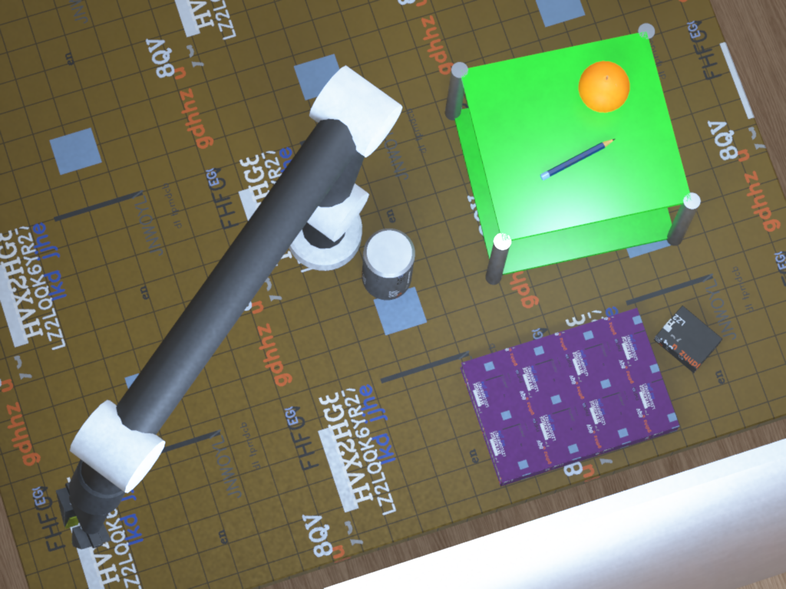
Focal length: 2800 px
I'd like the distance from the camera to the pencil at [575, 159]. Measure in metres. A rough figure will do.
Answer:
around 3.6 metres
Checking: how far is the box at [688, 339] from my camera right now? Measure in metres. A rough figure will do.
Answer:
around 3.7 metres
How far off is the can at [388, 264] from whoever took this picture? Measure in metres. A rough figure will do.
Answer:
around 3.6 metres
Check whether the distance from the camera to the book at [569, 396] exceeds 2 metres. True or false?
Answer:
true
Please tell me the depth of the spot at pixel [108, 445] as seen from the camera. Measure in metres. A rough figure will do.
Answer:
around 3.3 metres
